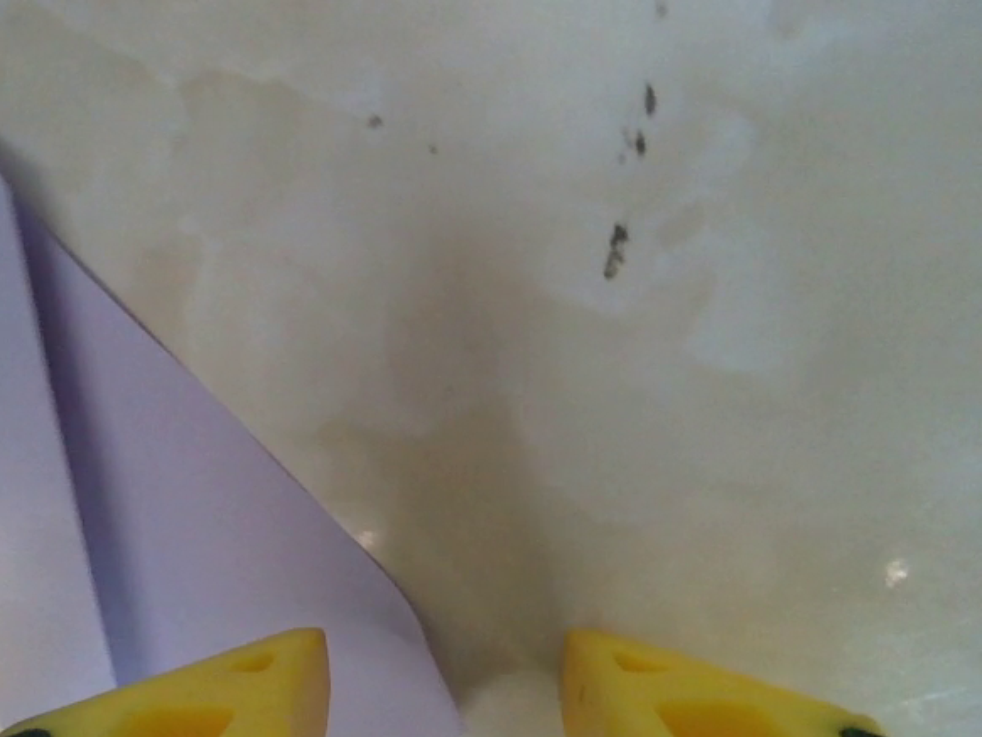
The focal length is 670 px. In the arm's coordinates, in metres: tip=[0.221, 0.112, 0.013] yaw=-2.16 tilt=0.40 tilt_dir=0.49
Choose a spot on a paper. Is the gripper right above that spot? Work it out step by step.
Paper: pixel (125, 535)
Spot straight below the gripper: (459, 640)
Gap right in the picture ~ -0.060 m
Gap up in the picture ~ 0.008 m
Picture right, in the arm's axes = (cos(yaw), sin(yaw)) = (cos(-2.16), sin(-2.16)) = (-0.556, -0.831)
Picture up, in the arm's axes = (-sin(yaw), cos(yaw)) = (0.831, -0.556)
Move = gap right * picture right + gap up * picture up = -0.060 * (-0.556, -0.831) + 0.008 * (0.831, -0.556) = (0.040, 0.045) m
New position = tip + move = (0.221, 0.112) + (0.040, 0.045) = (0.261, 0.157) m
Distance to move = sqrt(0.040**2 + 0.045**2) = 0.060 m
Lined up (within 0.02 m)? 0.060 >= 0.02, so no
